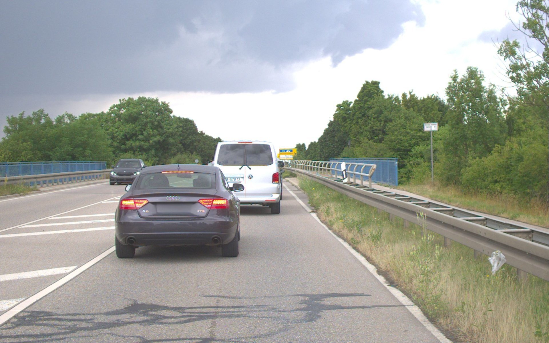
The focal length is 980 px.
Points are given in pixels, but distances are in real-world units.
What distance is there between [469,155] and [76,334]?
30940 mm

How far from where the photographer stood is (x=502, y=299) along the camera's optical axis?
875 centimetres

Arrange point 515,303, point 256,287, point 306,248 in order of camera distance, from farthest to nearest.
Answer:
point 306,248 → point 256,287 → point 515,303

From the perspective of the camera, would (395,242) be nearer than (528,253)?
No

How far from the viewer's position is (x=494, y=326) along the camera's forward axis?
26.0 ft

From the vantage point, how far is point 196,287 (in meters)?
11.5

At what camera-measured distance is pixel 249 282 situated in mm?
12012

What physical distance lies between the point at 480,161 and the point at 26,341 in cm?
2645

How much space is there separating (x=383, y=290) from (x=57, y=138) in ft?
202

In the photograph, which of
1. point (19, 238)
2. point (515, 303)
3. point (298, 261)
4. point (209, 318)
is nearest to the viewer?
point (515, 303)

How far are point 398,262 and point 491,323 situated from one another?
487cm

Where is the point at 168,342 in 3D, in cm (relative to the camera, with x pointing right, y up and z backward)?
(-87, -146, -823)

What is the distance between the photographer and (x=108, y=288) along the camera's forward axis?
11422mm

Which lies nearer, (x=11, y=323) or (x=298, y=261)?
(x=11, y=323)

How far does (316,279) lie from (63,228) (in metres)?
10.0

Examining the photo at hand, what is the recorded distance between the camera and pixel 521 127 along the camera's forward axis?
39.1 meters

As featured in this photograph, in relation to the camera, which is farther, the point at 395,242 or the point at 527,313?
the point at 395,242

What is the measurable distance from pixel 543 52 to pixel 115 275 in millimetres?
14256

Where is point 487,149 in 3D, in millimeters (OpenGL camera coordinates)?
(8007, 706, -36426)

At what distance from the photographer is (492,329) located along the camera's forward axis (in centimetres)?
787

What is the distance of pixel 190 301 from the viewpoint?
10.5 metres

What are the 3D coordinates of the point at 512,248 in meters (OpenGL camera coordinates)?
(2.28, -0.76, -9.30)

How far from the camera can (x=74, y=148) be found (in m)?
69.5
